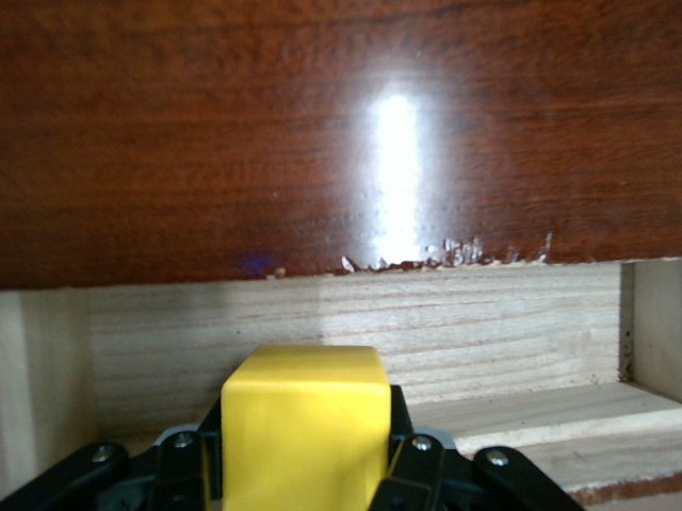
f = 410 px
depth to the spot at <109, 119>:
0.118 m
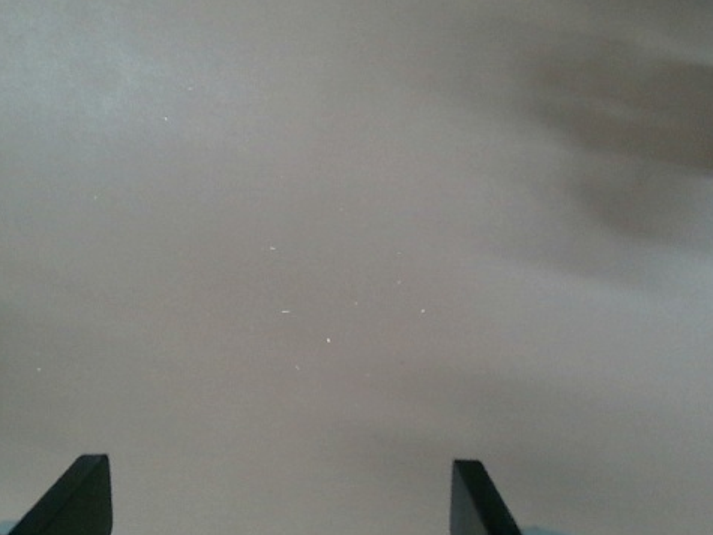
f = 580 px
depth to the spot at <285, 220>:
0.532 m
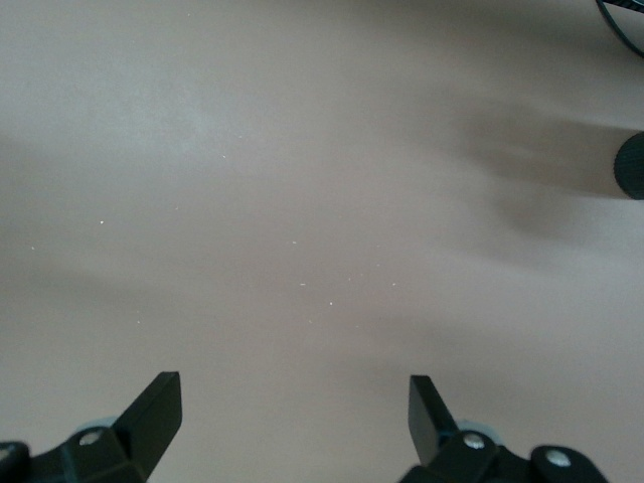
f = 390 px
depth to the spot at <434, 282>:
0.551 m
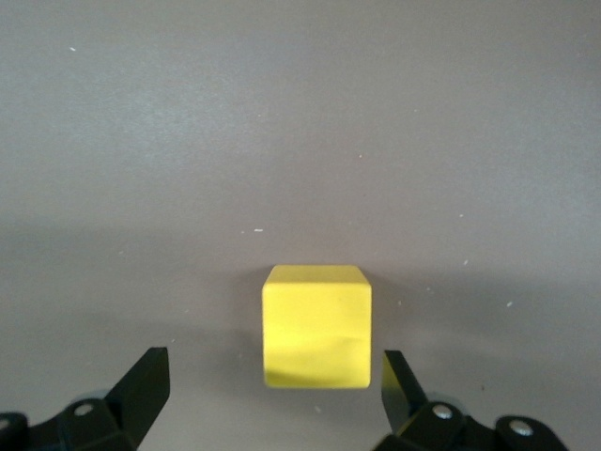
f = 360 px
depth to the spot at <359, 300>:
0.162 m
